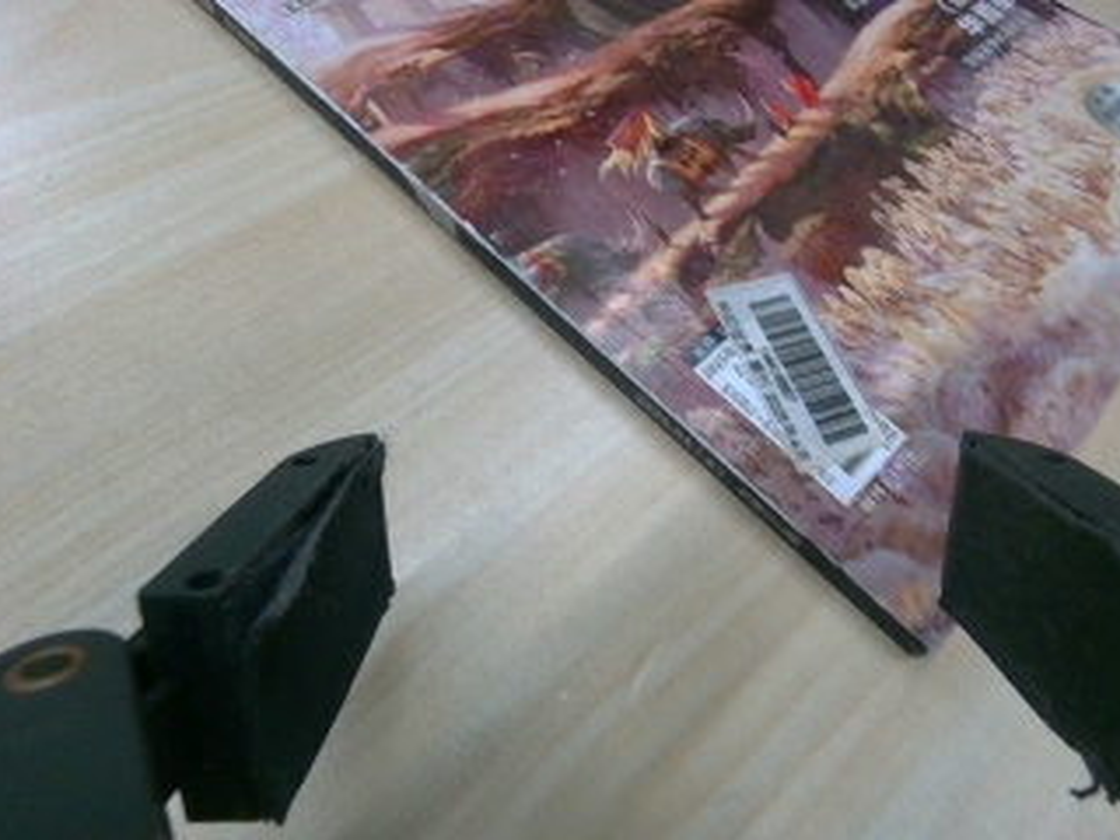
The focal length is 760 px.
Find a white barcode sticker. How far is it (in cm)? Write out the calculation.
Location: (827, 428)
Endpoints: (740, 286), (845, 459)
Size in pixels = sqrt((845 - 740)^2 + (459 - 286)^2) = 202 px
Real size: about 3.9 cm
Depth = focal length * real size / size in pixels = 760 * 3.9 / 202 = 14.7 cm
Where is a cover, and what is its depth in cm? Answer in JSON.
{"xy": [859, 215], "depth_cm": 16.5}
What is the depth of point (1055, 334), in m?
0.16
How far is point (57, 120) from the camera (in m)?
0.15
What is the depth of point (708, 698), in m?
0.12
